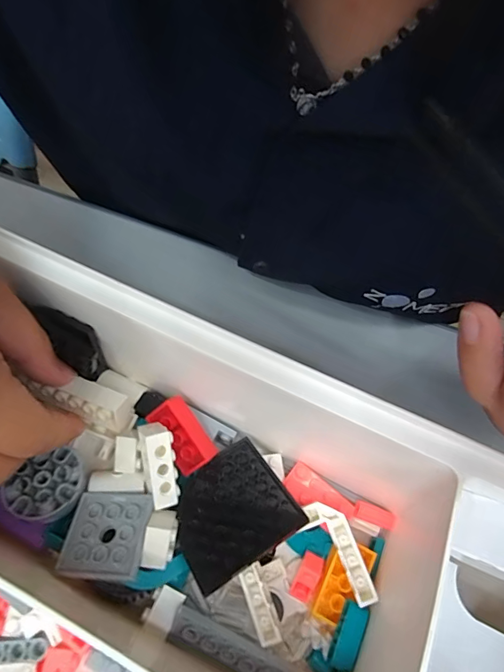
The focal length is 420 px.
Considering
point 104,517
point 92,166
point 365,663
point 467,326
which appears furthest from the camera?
point 92,166

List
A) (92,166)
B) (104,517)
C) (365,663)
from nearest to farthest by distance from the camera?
(365,663) < (104,517) < (92,166)

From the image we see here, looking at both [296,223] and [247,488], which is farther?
[296,223]

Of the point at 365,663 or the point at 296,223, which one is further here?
the point at 296,223

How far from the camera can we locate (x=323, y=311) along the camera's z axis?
0.872 feet

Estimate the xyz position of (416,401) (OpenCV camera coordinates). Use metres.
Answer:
(0.093, 0.037, 0.235)

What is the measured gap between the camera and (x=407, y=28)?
151mm

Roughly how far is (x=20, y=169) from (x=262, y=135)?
1.566ft

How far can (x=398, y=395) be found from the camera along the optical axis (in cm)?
23.8

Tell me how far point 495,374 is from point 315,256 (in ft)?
0.372

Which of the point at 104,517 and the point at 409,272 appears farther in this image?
the point at 409,272

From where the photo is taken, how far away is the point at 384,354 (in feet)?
0.821

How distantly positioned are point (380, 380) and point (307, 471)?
82mm

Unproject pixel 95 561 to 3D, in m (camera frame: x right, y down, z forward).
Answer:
(-0.059, 0.085, 0.157)

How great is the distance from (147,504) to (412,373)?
0.528ft

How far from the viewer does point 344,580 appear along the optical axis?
0.553 ft

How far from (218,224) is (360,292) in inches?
3.41

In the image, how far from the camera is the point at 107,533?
0.166 m

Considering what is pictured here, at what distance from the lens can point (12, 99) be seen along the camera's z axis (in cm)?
24.8

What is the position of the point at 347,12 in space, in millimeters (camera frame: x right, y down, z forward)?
(35, -120, 154)

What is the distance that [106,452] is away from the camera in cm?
19.6

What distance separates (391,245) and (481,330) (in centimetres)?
9.1

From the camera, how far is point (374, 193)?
188 mm
